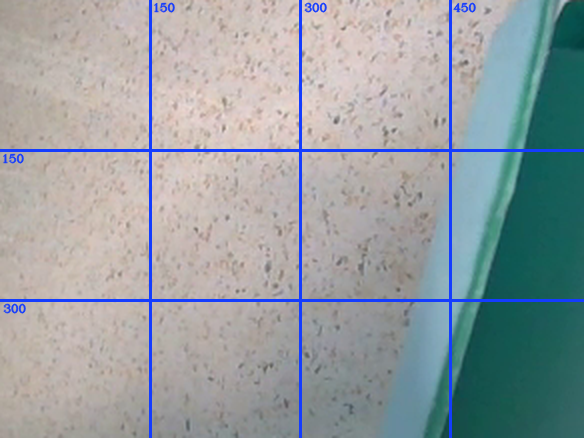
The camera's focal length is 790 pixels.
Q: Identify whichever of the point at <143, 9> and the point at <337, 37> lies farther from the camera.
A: The point at <143, 9>
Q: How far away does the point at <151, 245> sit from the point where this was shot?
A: 0.39 m
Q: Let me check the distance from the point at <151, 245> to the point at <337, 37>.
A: 0.15 m
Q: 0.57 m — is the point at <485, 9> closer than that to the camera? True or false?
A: True
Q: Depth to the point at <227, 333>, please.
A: 0.32 m
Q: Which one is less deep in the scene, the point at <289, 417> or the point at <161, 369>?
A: The point at <289, 417>
